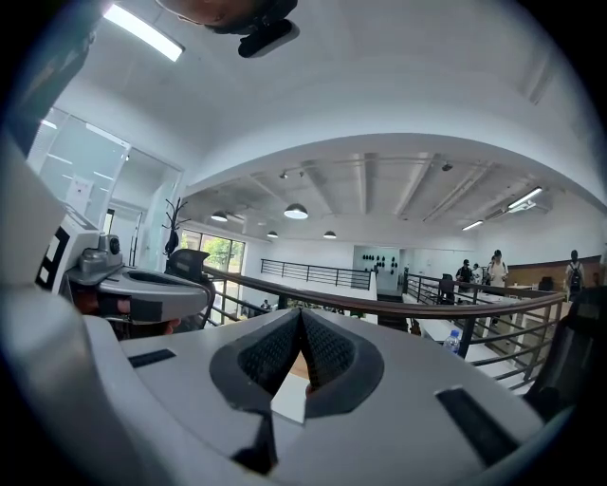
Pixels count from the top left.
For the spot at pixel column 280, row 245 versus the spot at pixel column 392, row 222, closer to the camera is the spot at pixel column 392, row 222.
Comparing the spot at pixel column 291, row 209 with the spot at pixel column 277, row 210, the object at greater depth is the spot at pixel column 277, row 210.
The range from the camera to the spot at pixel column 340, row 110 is 1.06 m.
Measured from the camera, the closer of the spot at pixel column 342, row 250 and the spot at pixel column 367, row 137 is the spot at pixel column 367, row 137.
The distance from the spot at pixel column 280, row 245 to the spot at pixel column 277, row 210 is 1.96 m.
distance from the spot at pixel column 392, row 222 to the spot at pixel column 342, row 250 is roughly 2.39 m
